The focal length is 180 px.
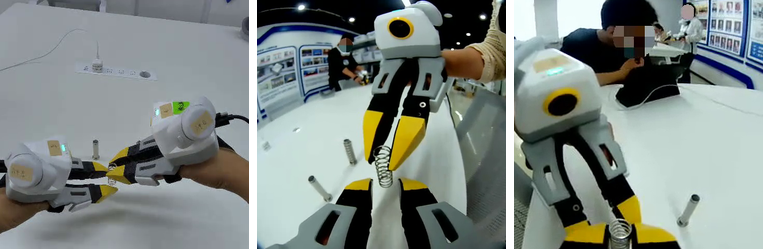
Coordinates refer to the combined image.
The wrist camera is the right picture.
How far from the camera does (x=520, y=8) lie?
2.73m

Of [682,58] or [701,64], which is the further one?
[701,64]

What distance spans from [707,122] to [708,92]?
26.7 cm

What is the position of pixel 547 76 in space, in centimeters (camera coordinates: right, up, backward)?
(-5.7, 3.2, -9.9)

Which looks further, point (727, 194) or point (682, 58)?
point (682, 58)

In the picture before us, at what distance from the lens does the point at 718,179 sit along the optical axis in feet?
0.91

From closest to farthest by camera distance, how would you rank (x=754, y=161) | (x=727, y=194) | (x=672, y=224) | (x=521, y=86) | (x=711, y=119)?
(x=521, y=86) → (x=672, y=224) → (x=727, y=194) → (x=754, y=161) → (x=711, y=119)

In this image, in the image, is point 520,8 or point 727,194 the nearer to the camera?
point 727,194

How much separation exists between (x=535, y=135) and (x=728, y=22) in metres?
3.43

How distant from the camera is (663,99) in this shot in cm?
56.0

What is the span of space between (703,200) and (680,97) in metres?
0.40

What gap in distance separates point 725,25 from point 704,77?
1.27 metres

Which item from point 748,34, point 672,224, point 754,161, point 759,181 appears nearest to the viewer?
point 672,224

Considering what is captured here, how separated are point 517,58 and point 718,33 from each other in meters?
3.59

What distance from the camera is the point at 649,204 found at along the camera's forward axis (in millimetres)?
231

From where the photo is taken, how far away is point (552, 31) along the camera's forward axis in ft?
11.03

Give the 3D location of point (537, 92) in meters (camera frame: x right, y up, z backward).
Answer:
(-0.063, 0.022, -0.096)

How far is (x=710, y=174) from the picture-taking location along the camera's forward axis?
28.6cm

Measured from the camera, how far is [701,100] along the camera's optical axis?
1.913ft

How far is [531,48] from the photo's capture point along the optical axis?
0.11 m

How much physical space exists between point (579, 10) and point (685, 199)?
435.4 cm

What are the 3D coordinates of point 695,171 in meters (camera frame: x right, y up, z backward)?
(0.102, -0.080, -0.292)

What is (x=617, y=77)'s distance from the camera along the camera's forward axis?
0.66m
